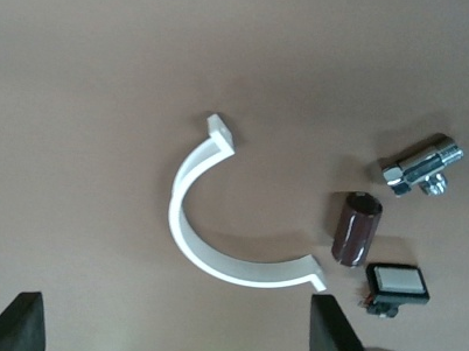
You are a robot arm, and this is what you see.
### Suppose you stand behind the camera facing the same way. Which shoulder, right or left, is the metal fitting closer to?
right

### If this image were rotated 180 degrees, on which side of the metal fitting would the white curved bracket be, right or left?
right

### When shrinking the frame from the right edge only, which survives the crop longest, the brown cylinder @ (354, 226) or the white curved bracket?
the white curved bracket

### Holding the gripper still, which way must the brown cylinder @ (354, 226) be shifted, left or right as the camera sees it, to end up at the gripper?
left

